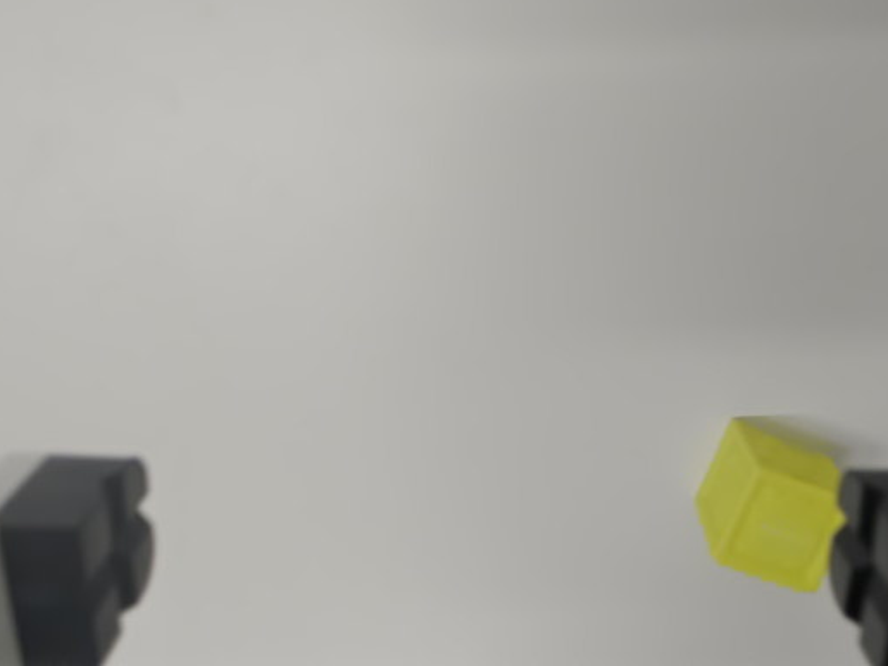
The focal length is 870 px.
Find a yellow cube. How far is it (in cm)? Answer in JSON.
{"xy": [769, 504], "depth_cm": 42.4}
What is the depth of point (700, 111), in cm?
42.9
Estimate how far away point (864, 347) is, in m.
0.46
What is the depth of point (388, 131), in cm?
43.6
